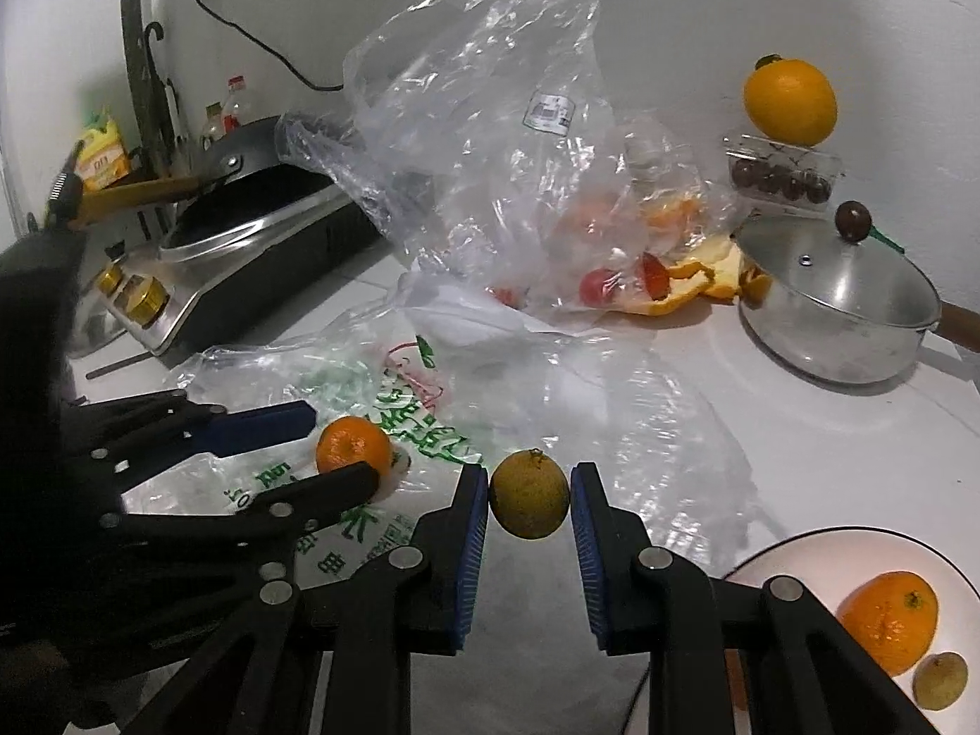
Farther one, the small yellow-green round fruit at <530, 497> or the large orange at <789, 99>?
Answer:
the large orange
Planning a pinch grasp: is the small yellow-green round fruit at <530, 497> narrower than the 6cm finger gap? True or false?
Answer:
true
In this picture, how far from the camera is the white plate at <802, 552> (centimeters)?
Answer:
13cm
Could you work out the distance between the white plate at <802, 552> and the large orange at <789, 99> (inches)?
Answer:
14in
